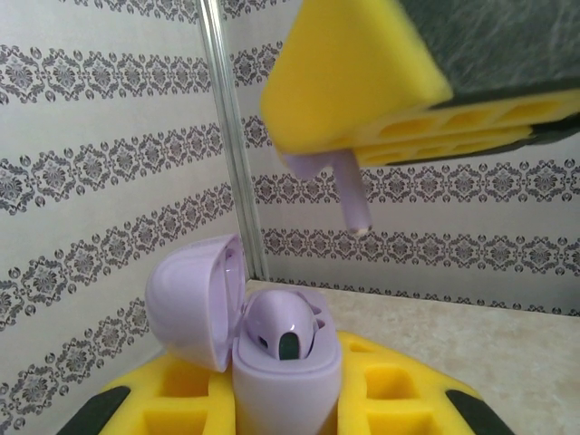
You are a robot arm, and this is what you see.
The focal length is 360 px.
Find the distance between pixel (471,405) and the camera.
approximately 0.059 m

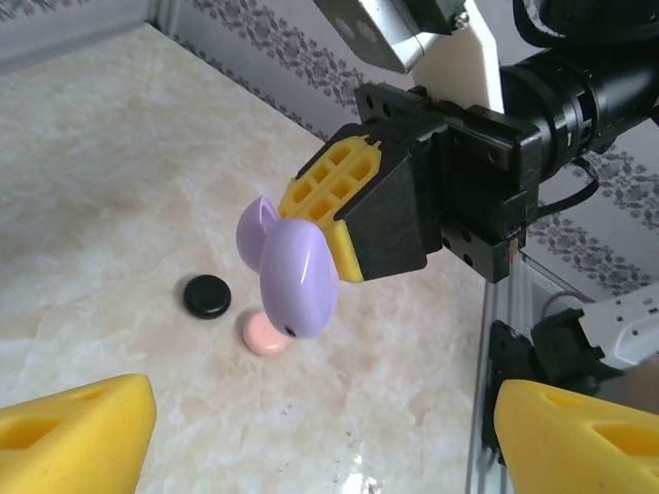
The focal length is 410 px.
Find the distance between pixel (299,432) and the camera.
approximately 0.390 m

